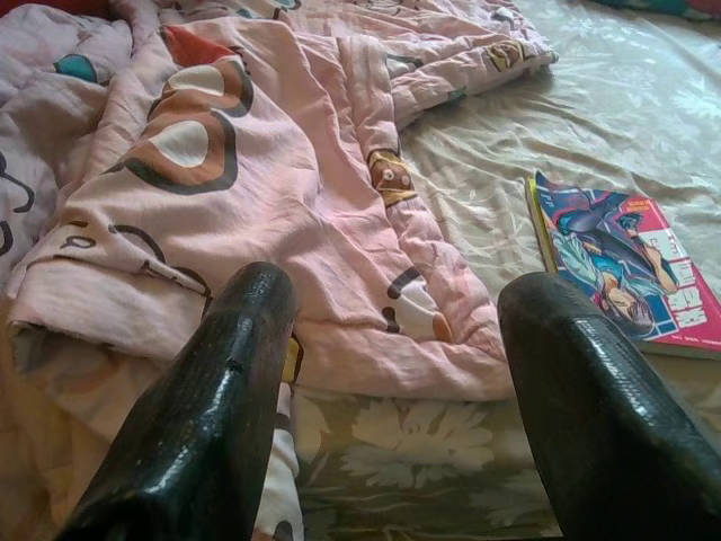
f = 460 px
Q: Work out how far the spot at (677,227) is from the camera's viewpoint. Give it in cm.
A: I'd say 49.5 centimetres.
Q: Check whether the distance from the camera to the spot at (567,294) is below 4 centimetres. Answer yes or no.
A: No.
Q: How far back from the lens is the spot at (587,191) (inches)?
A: 19.7 inches.
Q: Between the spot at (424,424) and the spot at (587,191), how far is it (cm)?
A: I get 33.6 centimetres.
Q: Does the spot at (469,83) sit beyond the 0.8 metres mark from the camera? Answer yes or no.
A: No.
